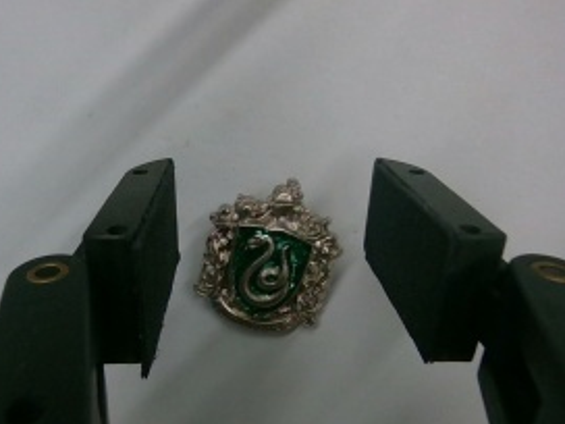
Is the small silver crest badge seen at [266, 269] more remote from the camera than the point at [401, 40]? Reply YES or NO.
NO
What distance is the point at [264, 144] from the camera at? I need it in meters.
0.128 meters from the camera.
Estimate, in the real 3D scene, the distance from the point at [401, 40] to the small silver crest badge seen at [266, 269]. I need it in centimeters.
Just about 7.8 centimeters.
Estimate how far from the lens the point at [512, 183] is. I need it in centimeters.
That's 12.9 centimeters.
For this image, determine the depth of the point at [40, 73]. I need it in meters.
0.129 meters from the camera.
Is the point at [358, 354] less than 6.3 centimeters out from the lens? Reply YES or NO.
NO
